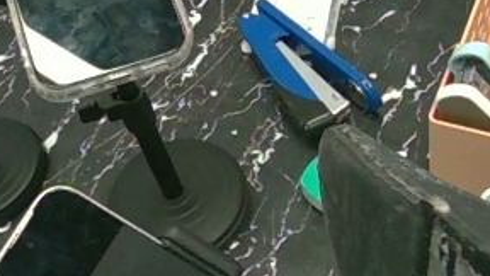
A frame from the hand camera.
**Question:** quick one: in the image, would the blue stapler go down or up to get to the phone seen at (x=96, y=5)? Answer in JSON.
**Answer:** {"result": "up"}

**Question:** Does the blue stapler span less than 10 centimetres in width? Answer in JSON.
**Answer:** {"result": true}

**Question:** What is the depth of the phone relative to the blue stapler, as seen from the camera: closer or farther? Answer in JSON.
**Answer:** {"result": "closer"}

